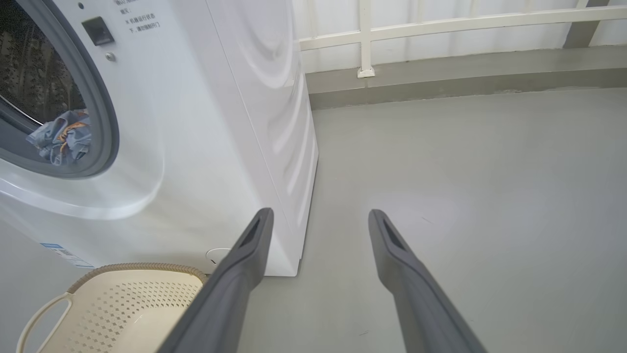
closer one (the clothes at pixel <61, 142>, the grey floor at pixel <465, 172>) ... The clothes
camera depth of the basket at pixel <137, 265> ... 408 mm
pixel <466, 205> depth from viewpoint ... 525 mm
more distant of pixel <466, 239> / pixel <544, 80> ... Pixel <544, 80>
camera range to pixel <74, 270> ... 597 mm
more distant of pixel <231, 100> / pixel <298, 235> ... Pixel <298, 235>
measured depth of pixel <516, 197> ... 513 mm
